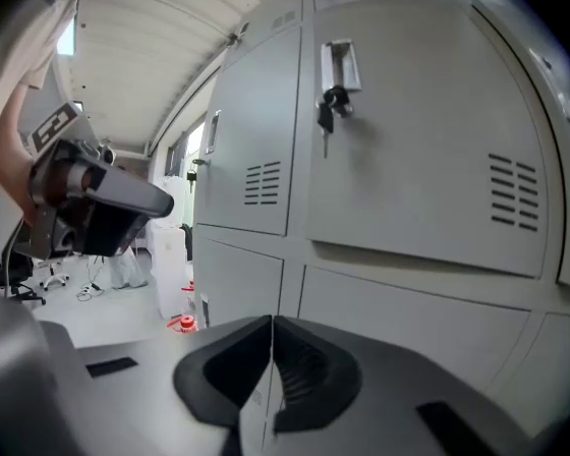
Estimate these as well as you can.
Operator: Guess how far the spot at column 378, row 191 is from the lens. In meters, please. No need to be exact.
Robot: Looks like 0.12 m.
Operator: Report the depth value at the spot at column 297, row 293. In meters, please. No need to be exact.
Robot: The depth is 0.18 m.
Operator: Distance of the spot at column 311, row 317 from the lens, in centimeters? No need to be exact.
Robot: That's 17 cm.
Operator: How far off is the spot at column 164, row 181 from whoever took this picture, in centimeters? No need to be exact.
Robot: Maybe 114 cm.
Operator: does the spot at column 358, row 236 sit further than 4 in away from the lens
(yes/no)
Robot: yes
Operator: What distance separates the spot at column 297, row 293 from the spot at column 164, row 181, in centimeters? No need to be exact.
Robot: Straight line: 155 cm.
